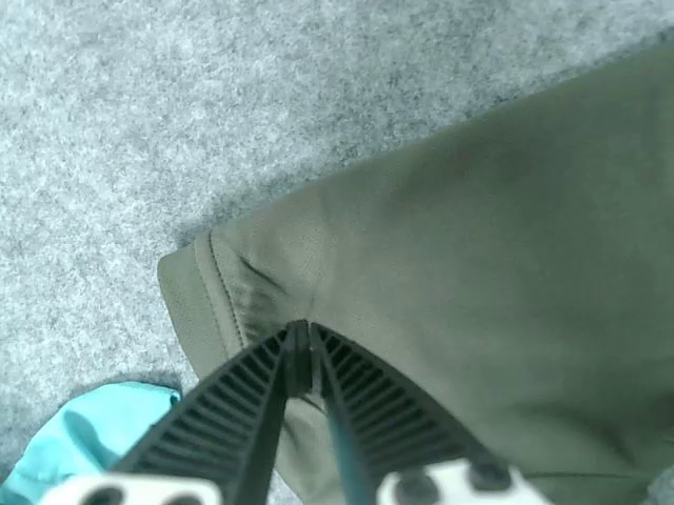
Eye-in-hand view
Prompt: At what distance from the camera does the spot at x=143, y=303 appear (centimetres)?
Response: 21.1 centimeters.

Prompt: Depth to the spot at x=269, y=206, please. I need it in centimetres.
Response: Somewhere near 19.3 centimeters.

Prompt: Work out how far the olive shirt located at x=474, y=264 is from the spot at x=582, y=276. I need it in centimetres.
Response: 4.2 centimeters or so.

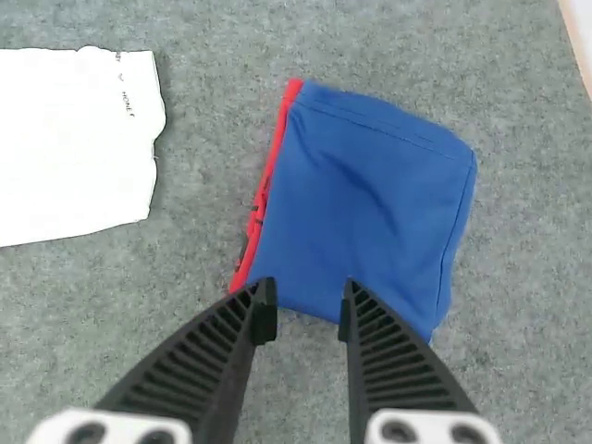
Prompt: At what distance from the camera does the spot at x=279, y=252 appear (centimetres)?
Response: 29.2 centimeters.

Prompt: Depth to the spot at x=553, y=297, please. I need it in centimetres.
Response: Somewhere near 37.2 centimeters.

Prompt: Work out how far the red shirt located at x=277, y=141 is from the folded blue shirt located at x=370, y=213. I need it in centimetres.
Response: 8.7 centimeters or so.

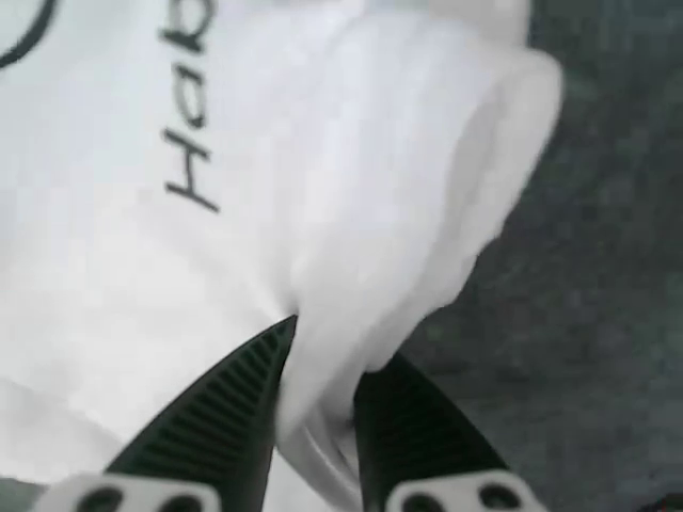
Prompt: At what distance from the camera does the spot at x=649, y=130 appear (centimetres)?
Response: 13.3 centimeters.

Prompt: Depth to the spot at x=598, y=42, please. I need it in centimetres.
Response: Somewhere near 12.5 centimeters.

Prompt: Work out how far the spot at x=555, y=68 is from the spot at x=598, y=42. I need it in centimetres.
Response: 1.2 centimeters or so.

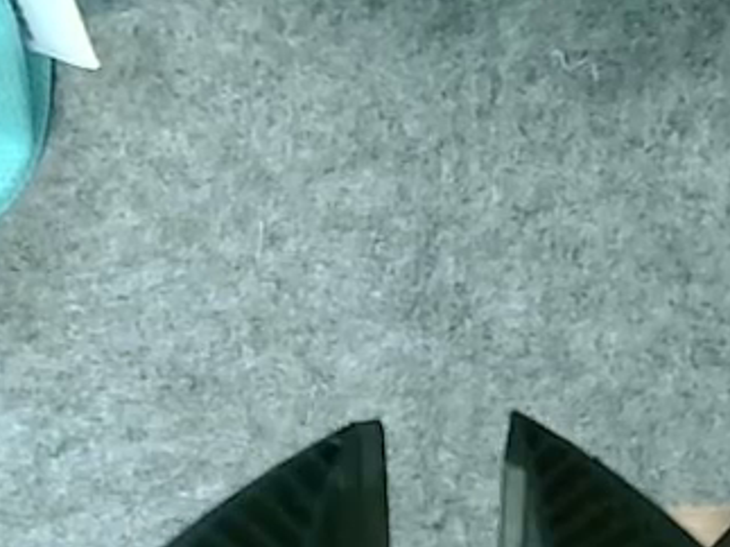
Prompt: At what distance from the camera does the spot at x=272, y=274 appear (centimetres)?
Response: 19.2 centimeters.

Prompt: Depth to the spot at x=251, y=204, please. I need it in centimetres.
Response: Somewhere near 18.6 centimeters.

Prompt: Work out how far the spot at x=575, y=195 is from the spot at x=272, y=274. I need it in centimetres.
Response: 5.8 centimeters or so.

